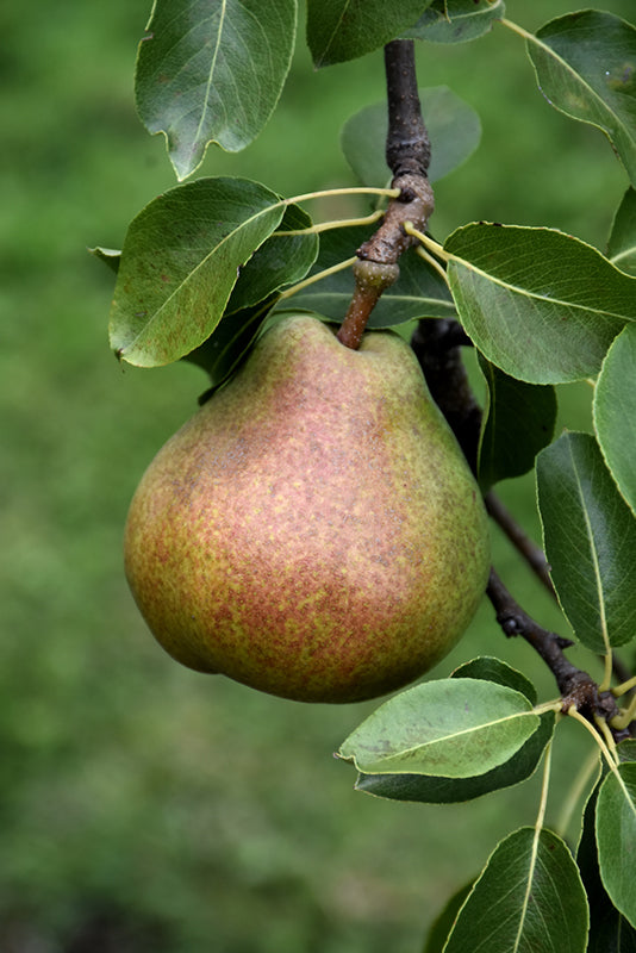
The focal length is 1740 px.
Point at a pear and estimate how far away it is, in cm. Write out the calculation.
Location: (311, 522)
Edge pixels: (261, 690), (372, 332)
Size in the image = sqrt((372 - 261)^2 + (690 - 332)^2) = 375 px
True size ≈ 9.1 cm
Depth = focal length * true size / size in the image = 1740 * 9.1 / 375 = 42.2 cm
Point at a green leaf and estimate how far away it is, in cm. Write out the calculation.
Location: (443, 730)
Edge pixels: (341, 749), (534, 714)
Size in the image = sqrt((534 - 341)^2 + (749 - 714)^2) = 196 px
True size ≈ 4.3 cm
Depth = focal length * true size / size in the image = 1740 * 4.3 / 196 = 38.2 cm
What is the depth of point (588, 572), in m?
0.424
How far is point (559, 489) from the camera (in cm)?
42.1
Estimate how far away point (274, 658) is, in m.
0.418
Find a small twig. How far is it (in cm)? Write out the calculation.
Location: (404, 180)
Edge pixels: (356, 347), (413, 44)
Size in the image = sqrt((413 - 356)^2 + (347 - 44)^2) = 308 px
True size ≈ 7.7 cm
Depth = focal length * true size / size in the image = 1740 * 7.7 / 308 = 43.5 cm
